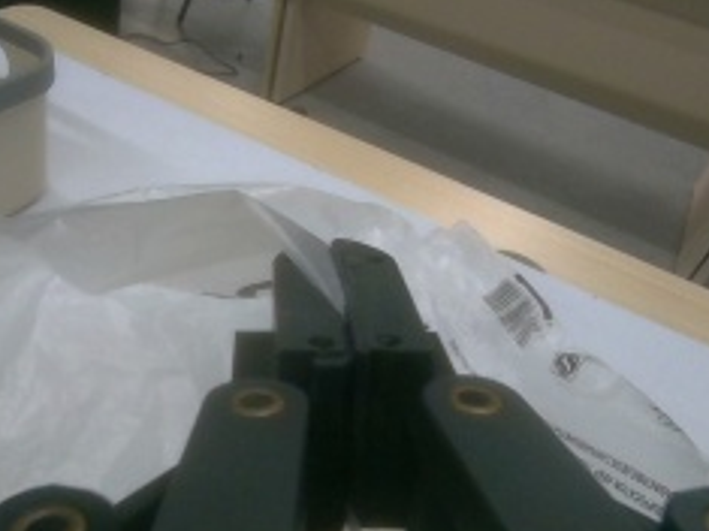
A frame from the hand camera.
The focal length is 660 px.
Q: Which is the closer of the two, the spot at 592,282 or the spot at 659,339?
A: It looks like the spot at 659,339 is nearer.
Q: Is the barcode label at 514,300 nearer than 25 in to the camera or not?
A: yes
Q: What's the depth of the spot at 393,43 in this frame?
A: It's roughly 99.2 in from the lens.
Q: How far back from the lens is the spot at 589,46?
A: I'd say 60.0 in.
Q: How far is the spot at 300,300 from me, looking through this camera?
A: It's 3.7 in away.
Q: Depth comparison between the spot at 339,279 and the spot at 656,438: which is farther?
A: That would be the spot at 656,438.
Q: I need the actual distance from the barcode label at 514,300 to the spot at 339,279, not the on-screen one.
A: It comes to 10.6 in.
